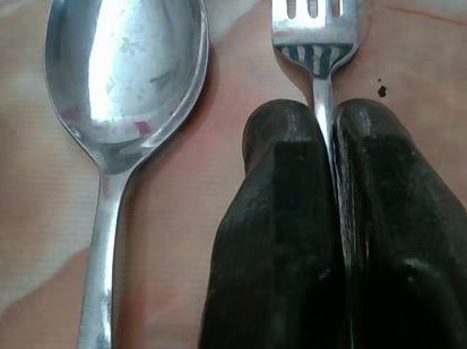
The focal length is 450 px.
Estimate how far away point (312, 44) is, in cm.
11.7
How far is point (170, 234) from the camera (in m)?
0.10
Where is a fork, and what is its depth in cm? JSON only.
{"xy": [319, 42], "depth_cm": 11.7}
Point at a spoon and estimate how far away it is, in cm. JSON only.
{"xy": [126, 58], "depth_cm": 10.2}
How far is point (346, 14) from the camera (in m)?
0.12
